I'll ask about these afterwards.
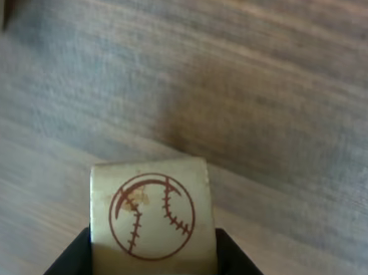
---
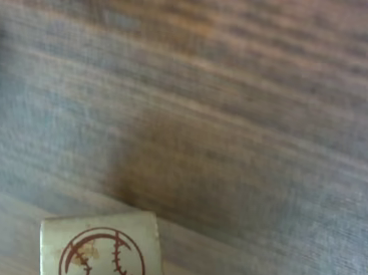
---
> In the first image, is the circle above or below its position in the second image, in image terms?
Above
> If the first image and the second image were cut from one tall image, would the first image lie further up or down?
Down
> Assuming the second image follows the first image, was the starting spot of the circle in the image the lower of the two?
No
